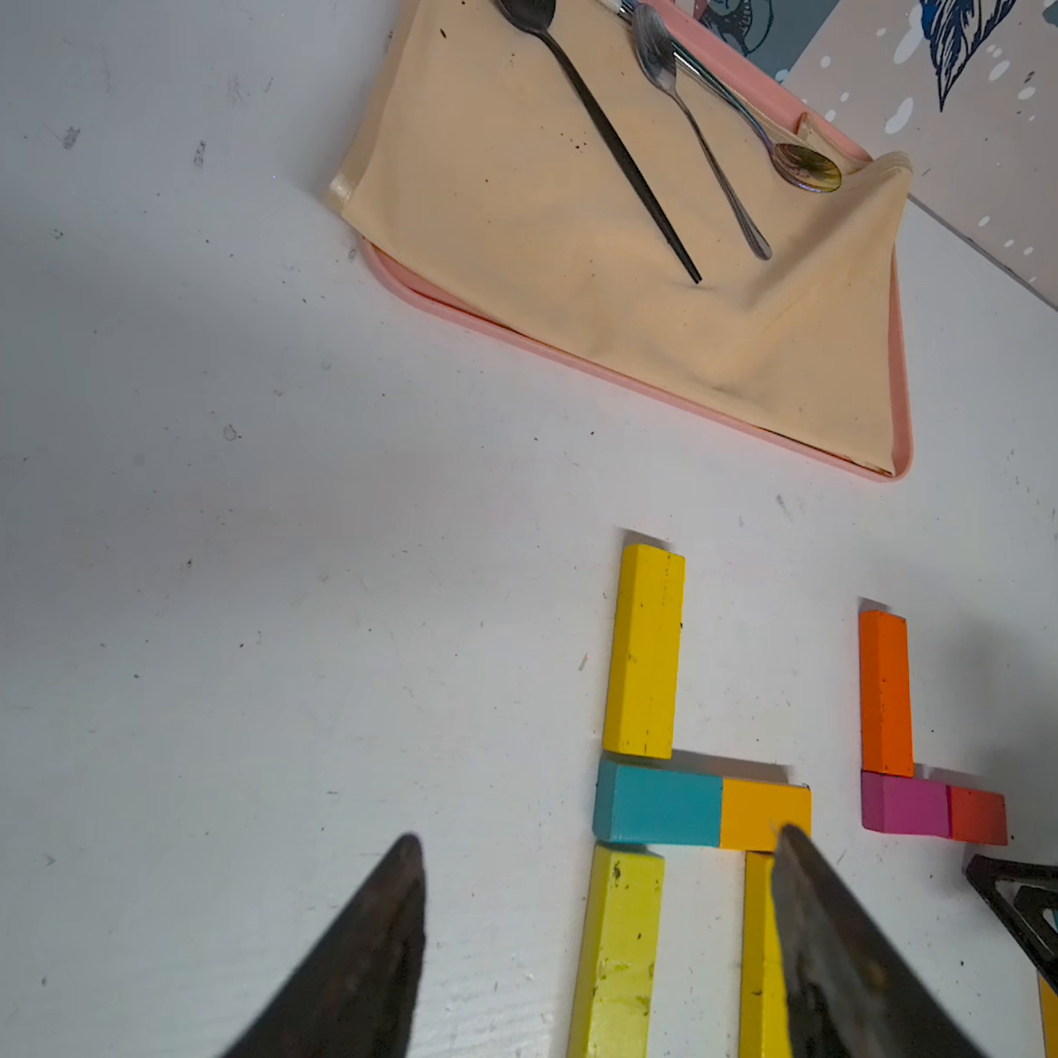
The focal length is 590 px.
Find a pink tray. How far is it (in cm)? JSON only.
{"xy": [718, 56], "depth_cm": 40.8}
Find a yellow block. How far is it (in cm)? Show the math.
Position in the image: (624, 897)
Endpoints: (581, 950), (655, 959)
Apparent span = √((655 - 581)² + (959 - 950)²) = 75 px
Physical span ≈ 3.2 cm
Depth = focal length · physical span / apparent span = 590 · 3.2 / 75 = 25.2 cm
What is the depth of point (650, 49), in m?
0.371
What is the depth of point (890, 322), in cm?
44.9
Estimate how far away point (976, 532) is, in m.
0.469
